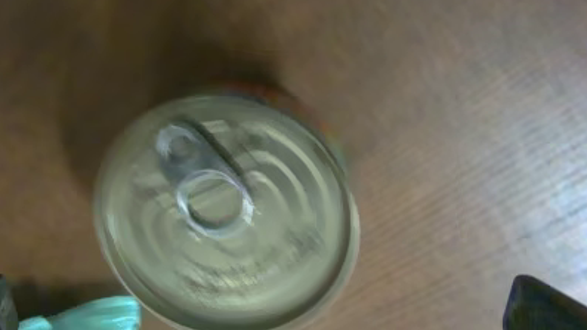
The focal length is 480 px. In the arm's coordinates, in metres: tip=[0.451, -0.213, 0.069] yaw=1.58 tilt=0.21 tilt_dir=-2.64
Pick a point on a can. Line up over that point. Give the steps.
Can: pixel (228, 213)
Where the gripper would land: (276, 212)
Offset right in the image: about -0.014 m
Offset up in the image: about -0.001 m
Image right, in the arm's axes = (cos(yaw), sin(yaw)) = (cos(1.58), sin(1.58)) = (-0.009, 1.000)
Image up, in the arm's axes = (-sin(yaw), cos(yaw)) = (-1.000, -0.009)
Move = offset right * image right + offset up * image up = -0.014 * (-0.009, 1.000) + (-0.001) * (-1.000, -0.009) = (0.001, -0.014) m
Target = tip + move = (0.451, -0.213) + (0.001, -0.014) = (0.452, -0.227) m
Distance to move = sqrt(0.001^2 + (-0.014)^2) = 0.014 m
Lined up already (within 0.02 m)? 0.014 < 0.02, so yes
